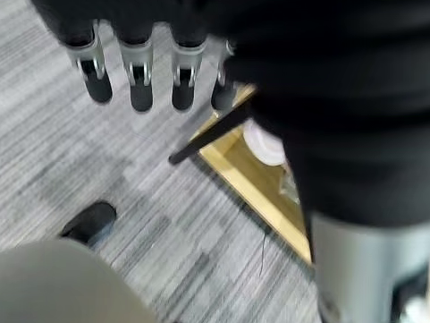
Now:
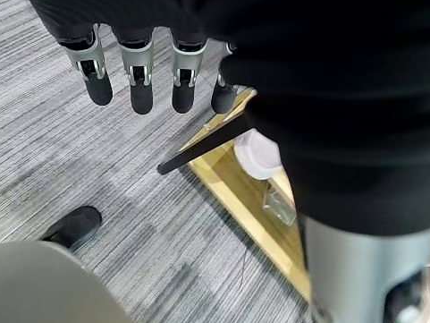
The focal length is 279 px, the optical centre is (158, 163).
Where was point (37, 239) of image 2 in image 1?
[56, 236]
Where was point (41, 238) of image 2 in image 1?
[59, 235]
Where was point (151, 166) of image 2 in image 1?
[162, 158]
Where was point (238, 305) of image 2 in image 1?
[259, 293]
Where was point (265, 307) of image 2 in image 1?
[288, 293]
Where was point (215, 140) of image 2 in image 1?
[225, 127]
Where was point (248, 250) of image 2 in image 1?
[266, 237]
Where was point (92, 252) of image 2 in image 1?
[109, 247]
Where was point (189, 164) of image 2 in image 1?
[200, 153]
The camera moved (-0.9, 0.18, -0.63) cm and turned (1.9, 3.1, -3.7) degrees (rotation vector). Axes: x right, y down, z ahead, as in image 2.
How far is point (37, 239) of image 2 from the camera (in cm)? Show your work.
In image 1: (56, 236)
Lens distortion: small
With the camera's turn undone = (56, 236) rotated by (-1.9, -3.1, 3.7) degrees = (33, 240)
Parallax in x = 33 - 37 = -4 px, too small to triangulate
Depth ~ 53.4 cm
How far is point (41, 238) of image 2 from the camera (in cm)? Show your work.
In image 1: (59, 235)
Lens distortion: small
With the camera's turn undone = (59, 235) rotated by (-1.9, -3.1, 3.7) degrees = (36, 239)
Parallax in x = 36 - 41 = -5 px, too small to triangulate
Depth ~ 53.3 cm
